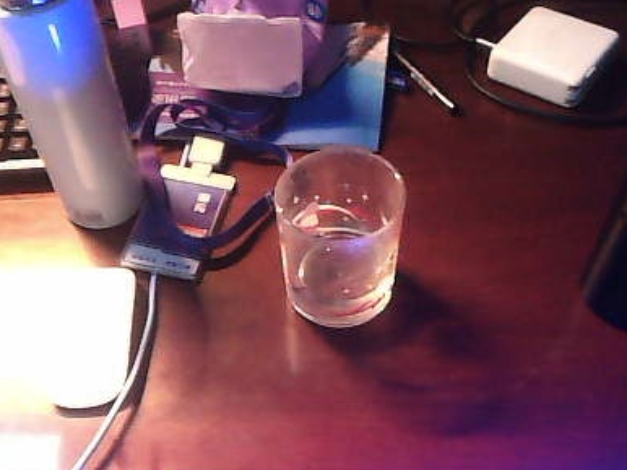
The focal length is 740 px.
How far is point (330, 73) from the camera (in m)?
0.625
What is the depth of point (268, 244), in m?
0.543
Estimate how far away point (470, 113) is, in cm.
60.7
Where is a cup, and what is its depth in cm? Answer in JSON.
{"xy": [340, 199], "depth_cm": 48.8}
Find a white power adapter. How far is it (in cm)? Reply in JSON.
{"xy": [553, 56], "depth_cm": 59.8}
